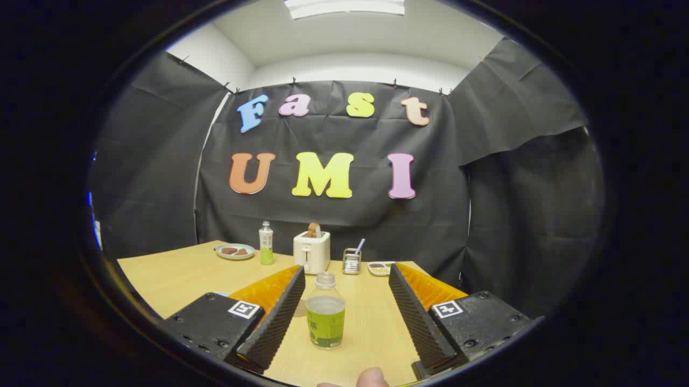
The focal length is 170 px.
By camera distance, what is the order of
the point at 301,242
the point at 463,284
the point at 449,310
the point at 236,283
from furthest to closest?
the point at 463,284
the point at 301,242
the point at 236,283
the point at 449,310

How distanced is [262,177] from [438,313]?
1082 millimetres

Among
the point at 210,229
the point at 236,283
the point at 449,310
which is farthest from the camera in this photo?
the point at 210,229

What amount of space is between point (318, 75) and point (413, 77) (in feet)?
2.77

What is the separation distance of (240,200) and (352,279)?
83.0cm

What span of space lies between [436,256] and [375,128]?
95.2 centimetres

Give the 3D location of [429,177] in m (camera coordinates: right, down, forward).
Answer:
(0.457, -0.127, 0.916)

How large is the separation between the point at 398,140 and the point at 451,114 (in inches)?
19.73

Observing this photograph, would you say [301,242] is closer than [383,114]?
Yes

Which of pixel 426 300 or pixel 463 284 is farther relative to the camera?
pixel 463 284

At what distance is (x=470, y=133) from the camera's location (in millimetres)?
778

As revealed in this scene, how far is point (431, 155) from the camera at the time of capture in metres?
0.92

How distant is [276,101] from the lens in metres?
1.05

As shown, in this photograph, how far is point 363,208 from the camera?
91.6 cm

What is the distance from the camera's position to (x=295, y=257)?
0.61m

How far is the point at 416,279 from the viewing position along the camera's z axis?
0.11 m

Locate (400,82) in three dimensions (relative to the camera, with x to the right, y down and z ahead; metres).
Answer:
(0.426, -1.091, 1.080)

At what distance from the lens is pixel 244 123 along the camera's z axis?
1002 millimetres

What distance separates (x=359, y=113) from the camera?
1.03 metres

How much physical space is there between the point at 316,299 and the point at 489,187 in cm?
91.2

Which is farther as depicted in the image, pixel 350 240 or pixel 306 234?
pixel 350 240

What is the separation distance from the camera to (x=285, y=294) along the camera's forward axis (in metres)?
0.09

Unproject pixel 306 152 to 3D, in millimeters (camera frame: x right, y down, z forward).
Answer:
(-261, -308, 992)
